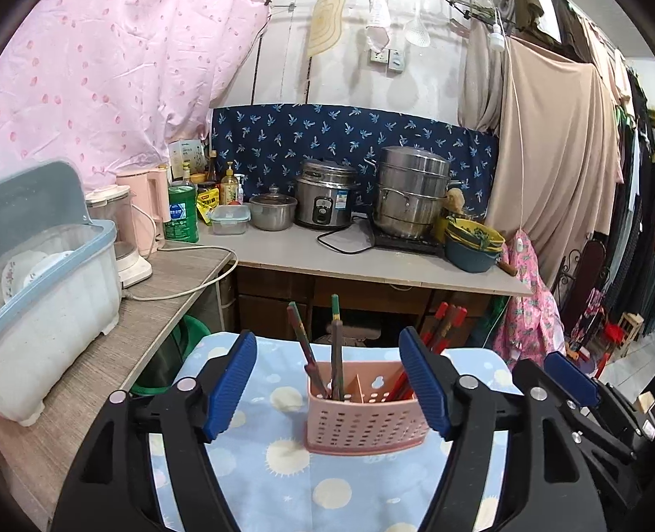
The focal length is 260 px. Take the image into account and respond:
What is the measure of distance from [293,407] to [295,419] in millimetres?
23

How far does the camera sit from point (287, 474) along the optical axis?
0.264 meters

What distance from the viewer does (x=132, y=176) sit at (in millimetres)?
519

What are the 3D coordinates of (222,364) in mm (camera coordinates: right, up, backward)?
(-41, -38, -89)

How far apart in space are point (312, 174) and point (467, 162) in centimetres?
76.2

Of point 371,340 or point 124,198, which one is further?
point 371,340

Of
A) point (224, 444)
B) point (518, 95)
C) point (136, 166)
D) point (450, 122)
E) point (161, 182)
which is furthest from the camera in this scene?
point (450, 122)

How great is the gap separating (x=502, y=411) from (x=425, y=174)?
2.781ft

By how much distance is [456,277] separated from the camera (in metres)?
0.800

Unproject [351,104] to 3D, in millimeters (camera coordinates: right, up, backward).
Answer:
(119, 804, -1113)

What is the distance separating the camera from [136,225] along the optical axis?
0.540m

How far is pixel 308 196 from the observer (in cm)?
96.4

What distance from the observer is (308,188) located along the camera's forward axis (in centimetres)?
95.5

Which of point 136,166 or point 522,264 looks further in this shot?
point 522,264

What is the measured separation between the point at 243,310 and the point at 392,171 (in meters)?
0.744

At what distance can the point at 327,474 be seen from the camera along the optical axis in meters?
0.271

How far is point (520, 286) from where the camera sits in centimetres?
78.7

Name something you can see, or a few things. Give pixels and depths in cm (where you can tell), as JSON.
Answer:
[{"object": "blue sun-print cloth", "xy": [283, 486]}, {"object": "dish rack", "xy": [47, 293]}, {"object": "grey counter", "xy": [347, 259], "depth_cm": 82.6}, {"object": "wood-grain counter", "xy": [156, 293], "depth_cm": 48.5}, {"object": "rice cooker", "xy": [325, 199], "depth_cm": 95.4}, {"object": "pink perforated utensil holder", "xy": [363, 410], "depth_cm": 24.9}]
